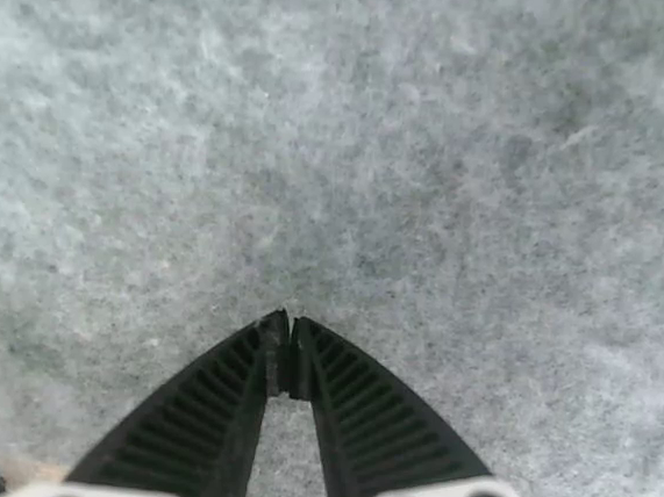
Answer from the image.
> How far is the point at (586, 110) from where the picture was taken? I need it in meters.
0.116 m
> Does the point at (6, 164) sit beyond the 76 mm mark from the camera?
yes
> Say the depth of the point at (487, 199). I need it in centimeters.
12.1 cm
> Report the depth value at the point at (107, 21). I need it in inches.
3.9 in
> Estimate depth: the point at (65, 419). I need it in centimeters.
13.1 cm
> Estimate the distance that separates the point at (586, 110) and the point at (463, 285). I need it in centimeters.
4.7 cm
